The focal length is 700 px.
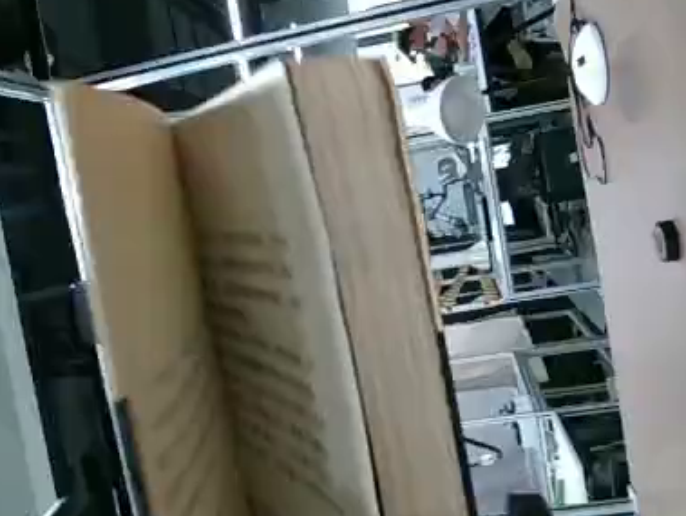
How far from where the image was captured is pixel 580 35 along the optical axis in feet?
3.97

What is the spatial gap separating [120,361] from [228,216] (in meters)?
0.05

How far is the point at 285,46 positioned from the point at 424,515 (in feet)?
4.97

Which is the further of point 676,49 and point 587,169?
point 587,169

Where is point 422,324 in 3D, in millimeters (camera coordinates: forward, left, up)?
(144, -16, -14)

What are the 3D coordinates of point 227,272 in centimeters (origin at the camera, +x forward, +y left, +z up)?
(18.2, 3.0, -0.4)

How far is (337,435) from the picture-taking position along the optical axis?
15.0 cm

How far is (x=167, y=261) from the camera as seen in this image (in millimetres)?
174

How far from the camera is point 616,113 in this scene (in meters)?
1.14

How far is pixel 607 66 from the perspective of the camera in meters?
1.14

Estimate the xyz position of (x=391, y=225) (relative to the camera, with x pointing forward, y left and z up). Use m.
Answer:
(0.143, -0.010, 0.007)

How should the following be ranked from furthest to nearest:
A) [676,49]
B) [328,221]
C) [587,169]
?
[587,169] > [676,49] > [328,221]

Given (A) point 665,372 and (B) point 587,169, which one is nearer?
(A) point 665,372

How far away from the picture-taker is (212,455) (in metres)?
0.18

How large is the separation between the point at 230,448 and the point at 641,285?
111.5 centimetres

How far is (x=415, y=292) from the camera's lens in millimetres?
143

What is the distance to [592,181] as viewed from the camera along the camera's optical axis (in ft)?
4.62

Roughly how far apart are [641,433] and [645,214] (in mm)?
516

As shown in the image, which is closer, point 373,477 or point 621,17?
point 373,477

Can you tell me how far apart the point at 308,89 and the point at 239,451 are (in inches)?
4.05

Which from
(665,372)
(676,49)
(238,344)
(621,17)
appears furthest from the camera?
(665,372)

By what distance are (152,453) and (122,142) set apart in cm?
7.0

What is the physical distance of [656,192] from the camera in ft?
3.29
